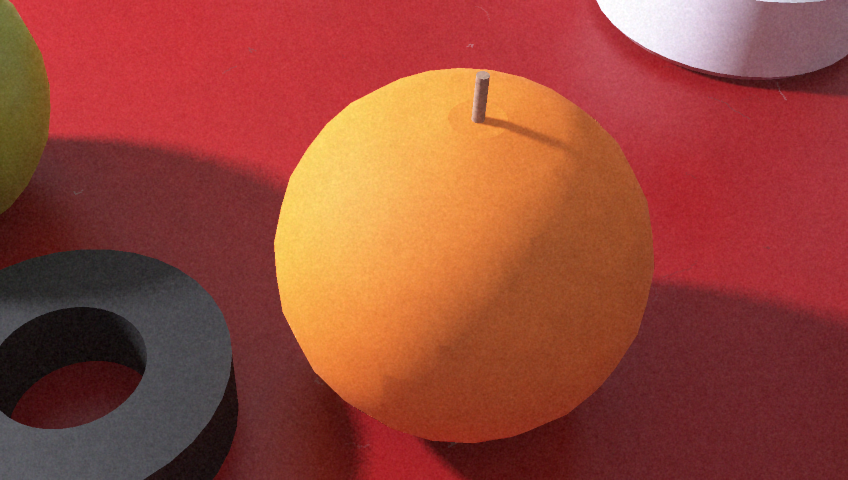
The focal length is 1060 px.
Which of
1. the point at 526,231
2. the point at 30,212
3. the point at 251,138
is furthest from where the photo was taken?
the point at 251,138

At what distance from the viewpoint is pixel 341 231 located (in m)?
0.194

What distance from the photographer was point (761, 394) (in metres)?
0.249

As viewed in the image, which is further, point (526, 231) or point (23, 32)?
point (23, 32)

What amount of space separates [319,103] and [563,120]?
127 mm

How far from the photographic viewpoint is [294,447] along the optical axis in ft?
0.762

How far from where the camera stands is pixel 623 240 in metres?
0.199

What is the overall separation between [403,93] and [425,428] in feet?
0.215

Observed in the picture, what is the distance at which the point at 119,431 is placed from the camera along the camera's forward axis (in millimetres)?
211

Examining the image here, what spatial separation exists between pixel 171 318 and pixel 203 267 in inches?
1.50

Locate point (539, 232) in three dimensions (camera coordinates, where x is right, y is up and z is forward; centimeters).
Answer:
(2.1, 0.1, 18.9)

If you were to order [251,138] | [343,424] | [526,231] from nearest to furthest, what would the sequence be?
[526,231], [343,424], [251,138]

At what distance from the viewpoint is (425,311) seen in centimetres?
18.9

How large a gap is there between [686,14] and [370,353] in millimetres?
179

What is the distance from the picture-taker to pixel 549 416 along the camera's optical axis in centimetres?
21.0

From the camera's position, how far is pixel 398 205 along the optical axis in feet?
0.625

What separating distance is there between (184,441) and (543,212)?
84 mm

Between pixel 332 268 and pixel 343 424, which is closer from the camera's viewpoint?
pixel 332 268

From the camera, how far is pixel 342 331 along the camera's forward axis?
197mm

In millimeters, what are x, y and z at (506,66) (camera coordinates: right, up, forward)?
(26, 55, 335)

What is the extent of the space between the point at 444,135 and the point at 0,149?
0.357 feet

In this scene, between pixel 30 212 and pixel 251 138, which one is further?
pixel 251 138

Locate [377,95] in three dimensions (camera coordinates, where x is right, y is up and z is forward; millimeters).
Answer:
(-9, 29, 213)
